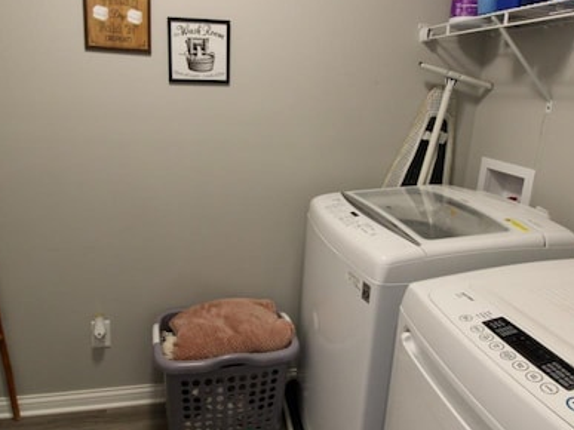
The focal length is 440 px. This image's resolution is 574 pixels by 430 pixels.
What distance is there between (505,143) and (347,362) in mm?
1105

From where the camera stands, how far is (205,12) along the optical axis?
61.1 inches

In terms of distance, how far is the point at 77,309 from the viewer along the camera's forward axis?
1.73 meters

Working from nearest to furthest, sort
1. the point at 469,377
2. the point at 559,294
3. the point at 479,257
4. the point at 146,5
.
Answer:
the point at 469,377, the point at 559,294, the point at 479,257, the point at 146,5

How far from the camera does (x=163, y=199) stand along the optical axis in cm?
170

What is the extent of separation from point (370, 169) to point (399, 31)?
563 mm

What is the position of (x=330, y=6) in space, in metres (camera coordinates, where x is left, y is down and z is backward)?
(-0.16, -0.80, -1.67)

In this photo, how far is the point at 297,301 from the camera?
1.99m

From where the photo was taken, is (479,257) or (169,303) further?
(169,303)

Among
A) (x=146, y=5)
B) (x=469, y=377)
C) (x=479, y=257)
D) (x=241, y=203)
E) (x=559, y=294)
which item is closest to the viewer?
(x=469, y=377)

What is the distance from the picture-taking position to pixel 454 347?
779mm

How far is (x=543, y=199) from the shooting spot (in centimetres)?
161

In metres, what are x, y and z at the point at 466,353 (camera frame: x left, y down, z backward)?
(-0.29, 0.23, -0.75)

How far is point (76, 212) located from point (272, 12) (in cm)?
106

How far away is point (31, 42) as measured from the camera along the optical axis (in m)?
1.43

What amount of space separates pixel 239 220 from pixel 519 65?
123cm

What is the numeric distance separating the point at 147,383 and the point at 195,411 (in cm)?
41

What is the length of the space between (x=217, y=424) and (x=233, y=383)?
190 mm

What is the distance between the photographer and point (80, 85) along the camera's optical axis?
4.94 ft

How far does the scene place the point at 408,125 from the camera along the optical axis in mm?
1878

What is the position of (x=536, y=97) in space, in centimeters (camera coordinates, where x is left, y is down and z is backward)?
(-89, -43, -163)

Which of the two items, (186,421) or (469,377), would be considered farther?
(186,421)

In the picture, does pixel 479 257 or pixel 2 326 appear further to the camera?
pixel 2 326
